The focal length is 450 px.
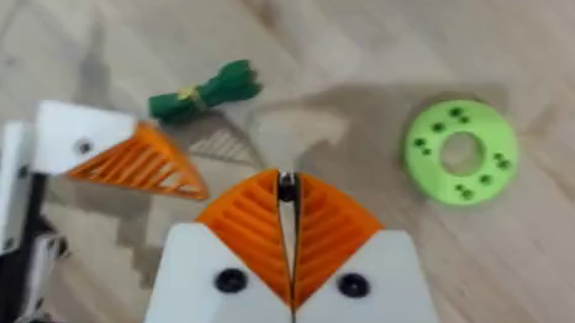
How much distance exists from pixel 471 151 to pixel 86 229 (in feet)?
1.197

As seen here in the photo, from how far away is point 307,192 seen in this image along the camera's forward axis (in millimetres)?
180

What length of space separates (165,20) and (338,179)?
21.0 centimetres

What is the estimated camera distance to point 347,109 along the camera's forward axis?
39.7 centimetres

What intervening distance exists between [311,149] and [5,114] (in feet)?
0.967

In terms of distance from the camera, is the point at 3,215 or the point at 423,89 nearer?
the point at 3,215

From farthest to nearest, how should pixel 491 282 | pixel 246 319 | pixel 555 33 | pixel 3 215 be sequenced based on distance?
pixel 491 282 → pixel 555 33 → pixel 3 215 → pixel 246 319

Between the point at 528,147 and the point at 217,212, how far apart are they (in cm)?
32.1

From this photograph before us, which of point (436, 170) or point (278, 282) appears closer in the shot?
point (278, 282)

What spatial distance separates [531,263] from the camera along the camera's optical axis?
15.81 inches

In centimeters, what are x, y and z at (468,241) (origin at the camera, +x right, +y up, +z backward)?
(16.0, -7.1, -40.4)

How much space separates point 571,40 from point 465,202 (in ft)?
0.525

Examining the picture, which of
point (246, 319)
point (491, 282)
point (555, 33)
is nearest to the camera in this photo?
point (246, 319)

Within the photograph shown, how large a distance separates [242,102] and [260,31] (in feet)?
0.213

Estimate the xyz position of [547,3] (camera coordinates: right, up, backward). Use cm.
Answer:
(21.3, 13.0, -37.1)

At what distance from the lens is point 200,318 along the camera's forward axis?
0.126 m

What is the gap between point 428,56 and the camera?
1.264 ft

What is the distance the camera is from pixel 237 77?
1.229 ft

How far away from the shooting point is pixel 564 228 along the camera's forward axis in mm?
395

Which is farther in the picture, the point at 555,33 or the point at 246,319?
the point at 555,33

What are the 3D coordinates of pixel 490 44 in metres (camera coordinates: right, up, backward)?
(0.170, 0.098, -0.380)

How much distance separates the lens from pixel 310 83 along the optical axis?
397 mm

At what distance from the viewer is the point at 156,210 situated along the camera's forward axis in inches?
16.83
